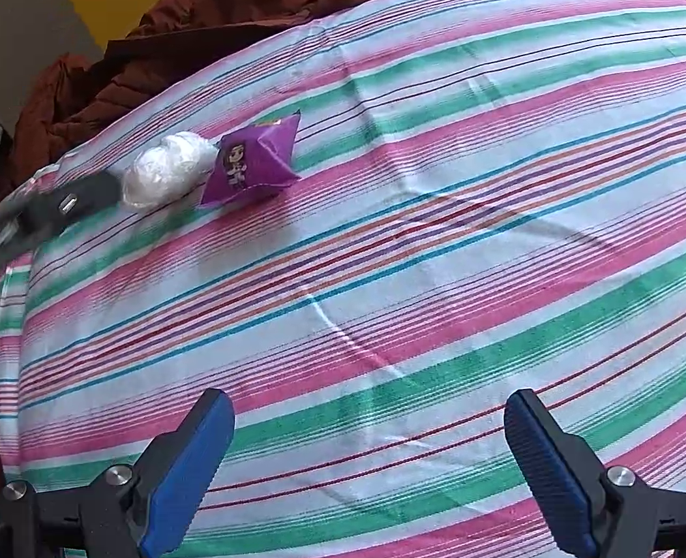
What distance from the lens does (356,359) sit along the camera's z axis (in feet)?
0.542

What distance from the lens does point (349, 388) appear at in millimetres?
161

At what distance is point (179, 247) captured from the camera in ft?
0.722

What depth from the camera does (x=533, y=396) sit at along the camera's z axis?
3.84 inches

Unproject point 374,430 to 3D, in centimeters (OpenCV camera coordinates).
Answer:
(1.2, 6.0, 15.1)

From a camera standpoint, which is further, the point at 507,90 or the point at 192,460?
the point at 507,90

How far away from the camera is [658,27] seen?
0.186m

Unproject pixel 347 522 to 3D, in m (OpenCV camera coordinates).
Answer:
(0.000, 0.096, 0.137)

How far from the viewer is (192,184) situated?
0.740 ft

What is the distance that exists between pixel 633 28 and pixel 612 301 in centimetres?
22.3

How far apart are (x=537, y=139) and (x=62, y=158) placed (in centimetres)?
43.2

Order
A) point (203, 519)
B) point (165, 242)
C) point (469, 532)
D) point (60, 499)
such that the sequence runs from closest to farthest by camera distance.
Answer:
point (60, 499), point (469, 532), point (203, 519), point (165, 242)

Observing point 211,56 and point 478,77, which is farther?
point 211,56

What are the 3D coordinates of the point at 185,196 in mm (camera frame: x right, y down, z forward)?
(-99, -52, 234)

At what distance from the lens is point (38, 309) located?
24.4 centimetres

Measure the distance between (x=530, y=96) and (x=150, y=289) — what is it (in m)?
0.243

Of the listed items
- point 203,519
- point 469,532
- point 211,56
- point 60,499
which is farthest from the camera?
point 211,56

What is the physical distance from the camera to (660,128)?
159 millimetres

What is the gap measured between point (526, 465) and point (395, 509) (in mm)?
66

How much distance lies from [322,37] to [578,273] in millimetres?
244

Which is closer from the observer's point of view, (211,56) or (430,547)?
(430,547)

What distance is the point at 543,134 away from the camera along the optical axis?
0.180 meters

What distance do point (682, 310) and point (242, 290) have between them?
0.678 ft
